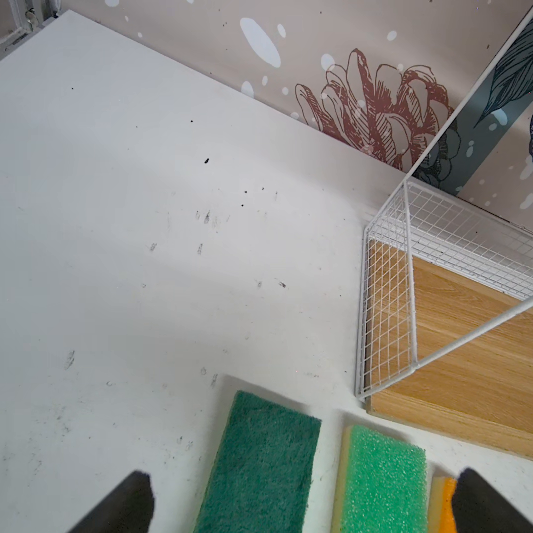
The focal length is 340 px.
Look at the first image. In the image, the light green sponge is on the right.
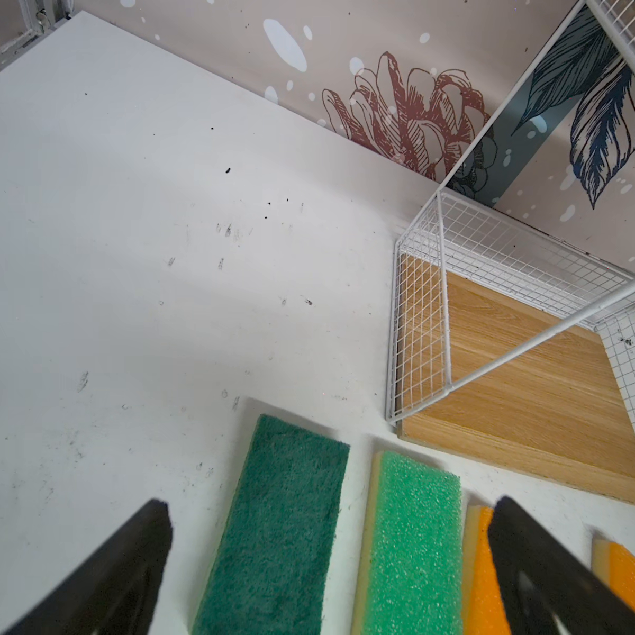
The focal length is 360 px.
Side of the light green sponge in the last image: right.
